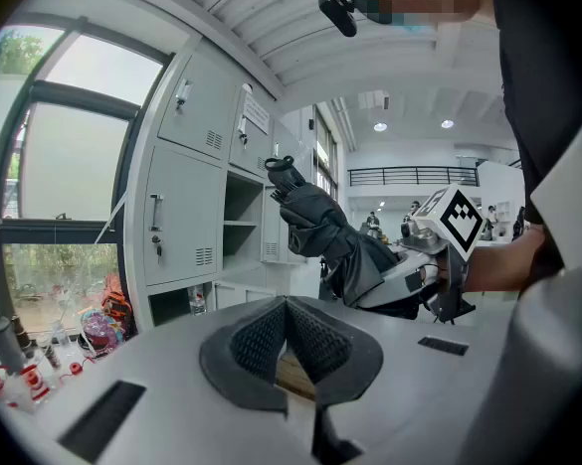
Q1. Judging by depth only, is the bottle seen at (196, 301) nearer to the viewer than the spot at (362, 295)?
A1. no

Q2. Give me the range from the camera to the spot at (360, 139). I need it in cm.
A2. 563.5 centimetres

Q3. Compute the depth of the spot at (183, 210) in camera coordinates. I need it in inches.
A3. 17.0 inches

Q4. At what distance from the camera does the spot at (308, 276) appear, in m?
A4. 1.441 metres

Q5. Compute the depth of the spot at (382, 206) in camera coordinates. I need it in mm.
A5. 6164 millimetres

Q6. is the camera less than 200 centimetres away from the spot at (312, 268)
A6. yes

